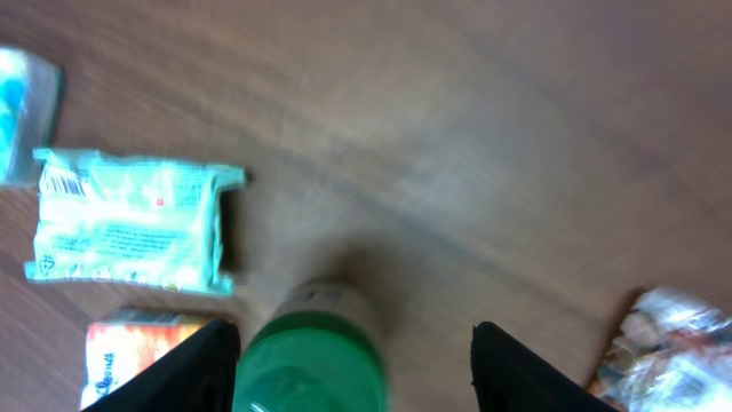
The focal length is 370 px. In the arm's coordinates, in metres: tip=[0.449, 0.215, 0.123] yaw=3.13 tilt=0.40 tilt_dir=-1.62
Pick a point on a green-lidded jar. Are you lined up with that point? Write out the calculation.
Green-lidded jar: pixel (311, 365)
Spot straight below the gripper: (360, 254)
Error right in the picture ~ -0.017 m
Error up in the picture ~ -0.020 m
Picture right, in the arm's axes = (cos(yaw), sin(yaw)) = (cos(3.13), sin(3.13)) = (-1.000, 0.012)
Picture up, in the arm's axes = (-sin(yaw), cos(yaw)) = (-0.012, -1.000)
Move = error right * picture right + error up * picture up = -0.017 * (-1.000, 0.012) + (-0.020) * (-0.012, -1.000) = (0.017, 0.020) m
New position = tip + move = (0.449, 0.215) + (0.017, 0.020) = (0.466, 0.235) m
Distance to move = sqrt(0.017**2 + 0.020**2) = 0.026 m
Lined up (within 0.02 m)? 0.026 >= 0.02, so no
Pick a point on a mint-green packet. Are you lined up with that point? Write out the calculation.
Mint-green packet: pixel (130, 219)
Spot straight below the gripper: (360, 254)
Error right in the picture ~ -0.126 m
Error up in the picture ~ 0.023 m
Picture right, in the arm's axes = (cos(yaw), sin(yaw)) = (cos(3.13), sin(3.13)) = (-1.000, 0.012)
Picture up, in the arm's axes = (-sin(yaw), cos(yaw)) = (-0.012, -1.000)
Move = error right * picture right + error up * picture up = -0.126 * (-1.000, 0.012) + 0.023 * (-0.012, -1.000) = (0.126, -0.025) m
New position = tip + move = (0.449, 0.215) + (0.126, -0.025) = (0.575, 0.190) m
Distance to move = sqrt(0.126**2 + (-0.025)**2) = 0.128 m
Lined up (within 0.02 m)? 0.128 >= 0.02, so no
